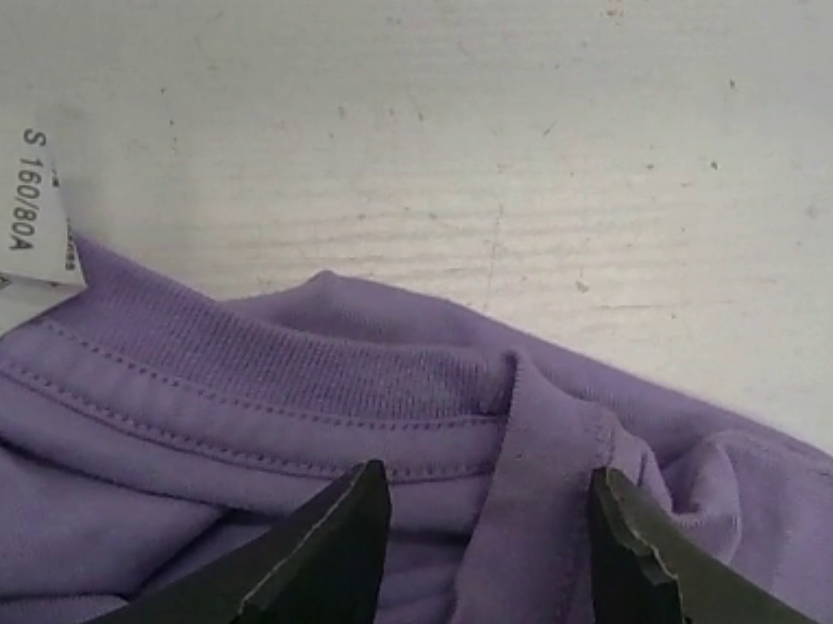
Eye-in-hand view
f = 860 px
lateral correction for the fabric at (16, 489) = left
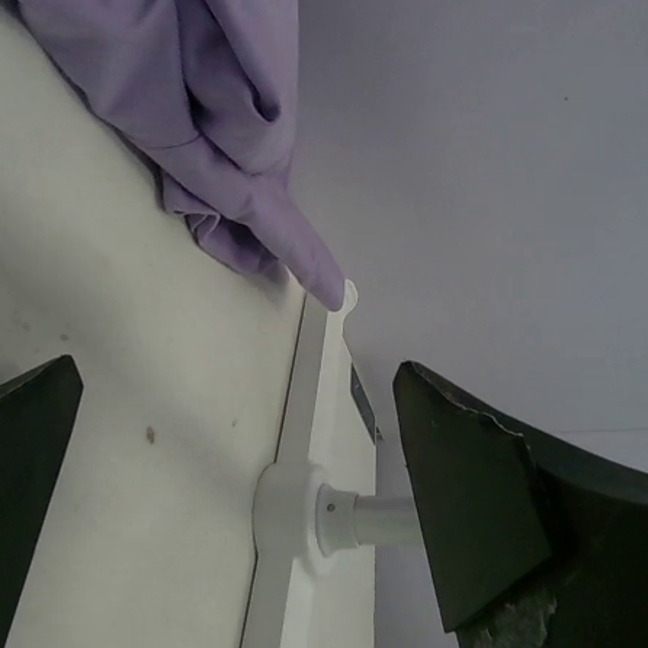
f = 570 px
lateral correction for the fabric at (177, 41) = left
